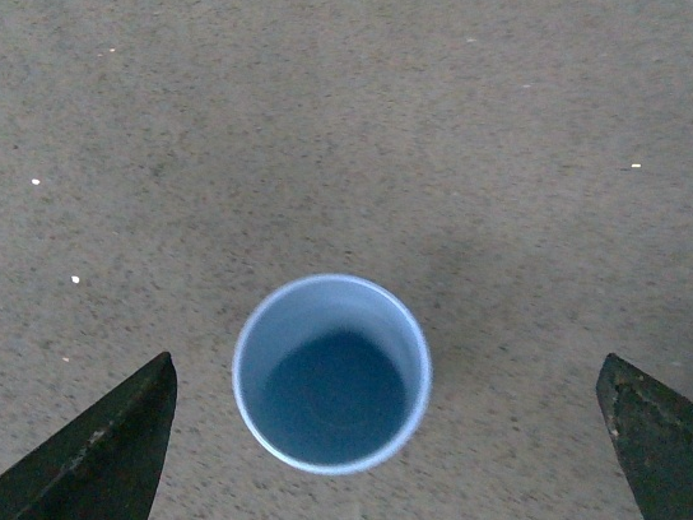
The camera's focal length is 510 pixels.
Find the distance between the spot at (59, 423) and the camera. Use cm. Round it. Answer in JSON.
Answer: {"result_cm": 29}
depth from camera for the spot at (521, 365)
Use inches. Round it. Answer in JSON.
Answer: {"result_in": 12}
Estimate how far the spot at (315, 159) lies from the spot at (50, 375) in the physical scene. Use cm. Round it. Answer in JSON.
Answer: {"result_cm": 22}
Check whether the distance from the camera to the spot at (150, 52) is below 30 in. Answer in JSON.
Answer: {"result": true}
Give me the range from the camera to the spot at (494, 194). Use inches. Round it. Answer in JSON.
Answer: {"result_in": 13}
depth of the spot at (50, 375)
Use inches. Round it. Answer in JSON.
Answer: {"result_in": 12}
